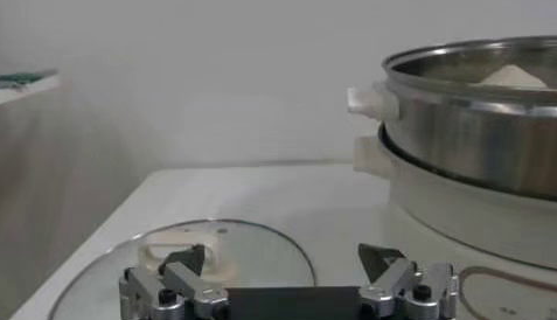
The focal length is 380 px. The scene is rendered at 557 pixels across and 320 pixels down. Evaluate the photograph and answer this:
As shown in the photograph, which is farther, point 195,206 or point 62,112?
point 62,112

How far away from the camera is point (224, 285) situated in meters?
0.39

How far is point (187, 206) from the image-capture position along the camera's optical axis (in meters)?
0.60

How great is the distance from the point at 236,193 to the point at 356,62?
298 millimetres

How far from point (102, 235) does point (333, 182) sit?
0.36m

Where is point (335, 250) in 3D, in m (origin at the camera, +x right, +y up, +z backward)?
(0.069, -0.110, -0.468)

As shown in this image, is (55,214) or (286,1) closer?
(286,1)

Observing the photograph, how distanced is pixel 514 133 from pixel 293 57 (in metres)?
0.46

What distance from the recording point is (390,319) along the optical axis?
0.15 meters

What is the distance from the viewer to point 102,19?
664mm

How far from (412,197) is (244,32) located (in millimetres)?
437

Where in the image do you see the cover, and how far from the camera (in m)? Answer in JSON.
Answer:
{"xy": [259, 254], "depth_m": 0.460}

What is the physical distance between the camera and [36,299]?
41.4cm

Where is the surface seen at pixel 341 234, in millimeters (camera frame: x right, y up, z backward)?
(81, -96, -499)

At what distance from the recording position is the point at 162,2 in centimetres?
64.6

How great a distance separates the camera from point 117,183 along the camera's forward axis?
779mm

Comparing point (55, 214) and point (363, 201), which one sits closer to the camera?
point (363, 201)

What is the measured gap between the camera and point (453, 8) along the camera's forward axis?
609 mm
